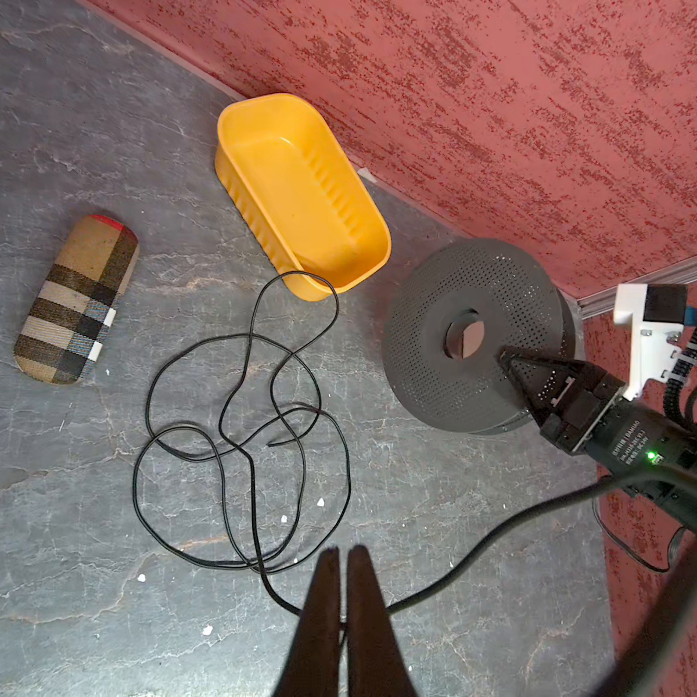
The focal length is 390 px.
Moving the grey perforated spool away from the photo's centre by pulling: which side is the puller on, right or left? right
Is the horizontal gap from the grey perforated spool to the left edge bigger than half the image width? yes
